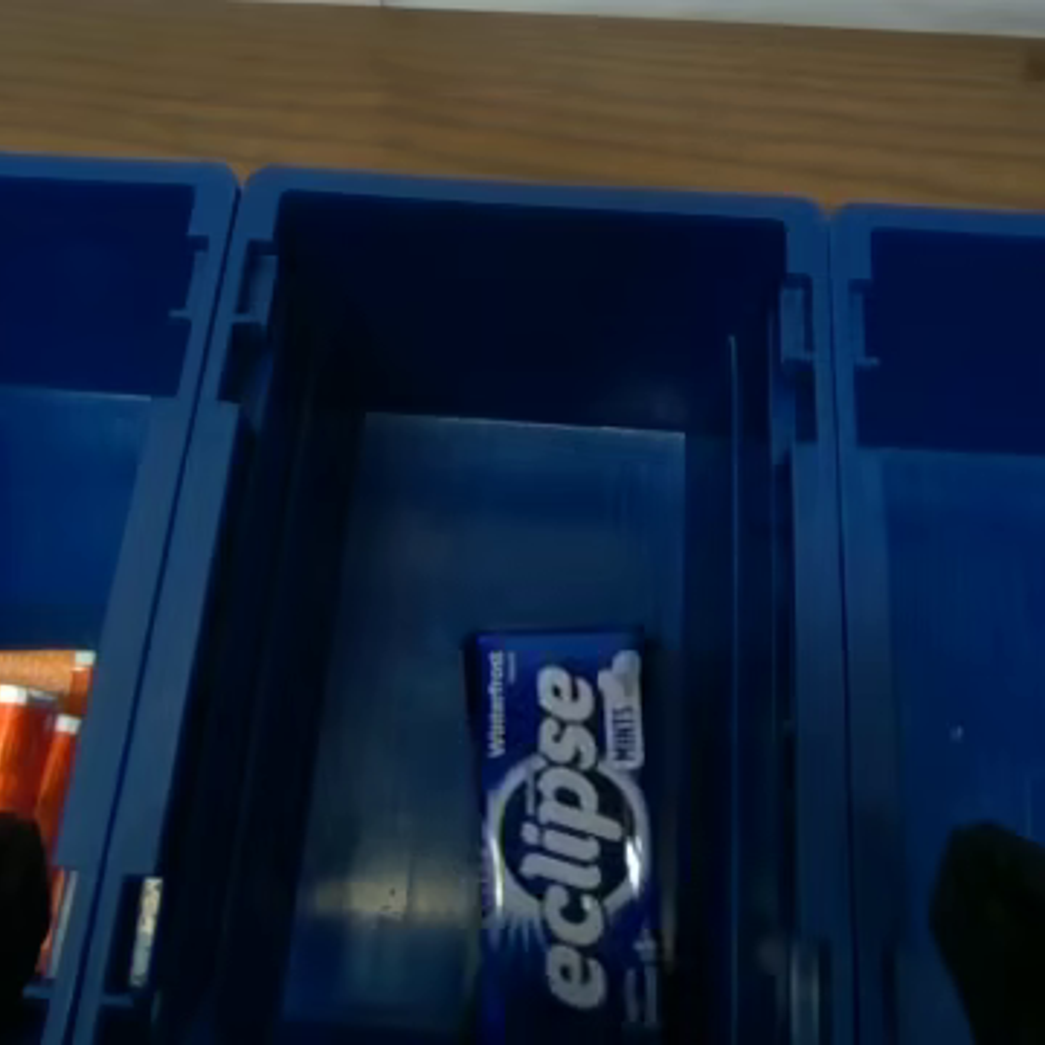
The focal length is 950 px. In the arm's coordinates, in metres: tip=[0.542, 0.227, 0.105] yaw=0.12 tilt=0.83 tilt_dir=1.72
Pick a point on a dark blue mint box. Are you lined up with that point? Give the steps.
Dark blue mint box: pixel (558, 730)
Where the gripper would land, going straight down: (513, 841)
Gap right in the image ≈ 0.009 m
Gap up in the image ≈ 0.021 m
Image right, in the arm's axes = (cos(yaw), sin(yaw)) = (cos(0.12), sin(0.12)) = (0.993, 0.120)
Image up, in the arm's axes = (-sin(yaw), cos(yaw)) = (-0.120, 0.993)
Move = gap right × image right + gap up × image up = 0.009 × (0.993, 0.120) + 0.021 × (-0.120, 0.993) = (0.006, 0.022) m
Target = tip + move = (0.542, 0.227) + (0.006, 0.022) = (0.548, 0.249) m
Length of the move = √(0.006² + 0.022²) = 0.023 m
Lined up (within 0.02 m)? 0.023 ≥ 0.02, so no
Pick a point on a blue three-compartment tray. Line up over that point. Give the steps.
Blue three-compartment tray: pixel (979, 468)
Where the gripper would land, going straight down: (513, 841)
Gap right in the image ≈ 0.108 m
Gap up in the image ≈ 0.088 m
Image right, in the arm's axes = (cos(yaw), sin(yaw)) = (cos(0.12), sin(0.12)) = (0.993, 0.120)
Image up, in the arm's axes = (-sin(yaw), cos(yaw)) = (-0.120, 0.993)
Move = gap right × image right + gap up × image up = 0.108 × (0.993, 0.120) + 0.088 × (-0.120, 0.993) = (0.097, 0.100) m
Target = tip + move = (0.542, 0.227) + (0.097, 0.100) = (0.639, 0.327) m
Length of the move = √(0.097² + 0.100²) = 0.139 m
Lined up to begin with (within 0.02 m)? 0.139 ≥ 0.02, so no
